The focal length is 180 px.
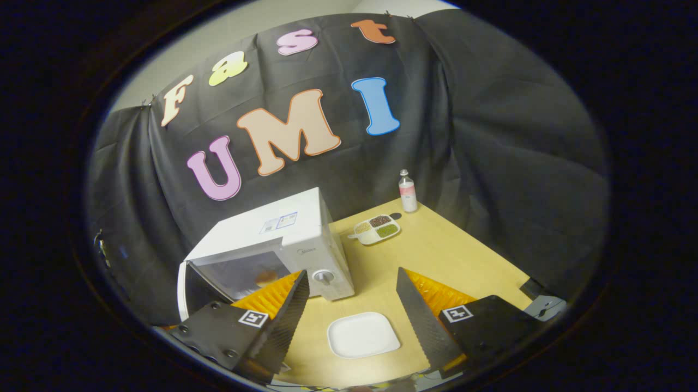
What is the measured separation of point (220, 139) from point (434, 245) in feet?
3.105

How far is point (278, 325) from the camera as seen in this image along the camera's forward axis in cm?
6.2

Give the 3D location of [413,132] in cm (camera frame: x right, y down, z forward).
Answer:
(29.2, -35.8, 70.4)

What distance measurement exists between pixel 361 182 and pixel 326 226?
0.417m

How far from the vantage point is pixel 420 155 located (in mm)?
766

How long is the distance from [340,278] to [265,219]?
0.252 m

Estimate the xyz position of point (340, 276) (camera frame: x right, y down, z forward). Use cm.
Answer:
(-2.0, 18.6, 34.6)

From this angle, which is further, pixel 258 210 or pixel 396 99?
pixel 396 99

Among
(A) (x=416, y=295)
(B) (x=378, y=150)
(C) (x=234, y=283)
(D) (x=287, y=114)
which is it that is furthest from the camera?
(B) (x=378, y=150)

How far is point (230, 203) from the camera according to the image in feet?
2.204

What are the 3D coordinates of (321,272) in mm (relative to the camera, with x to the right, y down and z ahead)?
(-58, 166, 328)

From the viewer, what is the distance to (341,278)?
34.9 cm

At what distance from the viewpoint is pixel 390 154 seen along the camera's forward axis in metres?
0.742

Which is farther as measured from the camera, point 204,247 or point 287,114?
point 287,114

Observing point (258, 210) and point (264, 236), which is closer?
point (264, 236)

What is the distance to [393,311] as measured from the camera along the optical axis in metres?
0.320

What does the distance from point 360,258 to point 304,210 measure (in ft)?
0.884

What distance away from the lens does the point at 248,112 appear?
54.4 cm

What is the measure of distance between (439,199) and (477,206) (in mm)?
232

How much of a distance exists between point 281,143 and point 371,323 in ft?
2.422

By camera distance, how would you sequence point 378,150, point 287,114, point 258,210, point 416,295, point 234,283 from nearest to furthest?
point 416,295
point 234,283
point 258,210
point 287,114
point 378,150

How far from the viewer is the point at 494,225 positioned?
0.682 metres

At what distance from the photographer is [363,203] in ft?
2.653
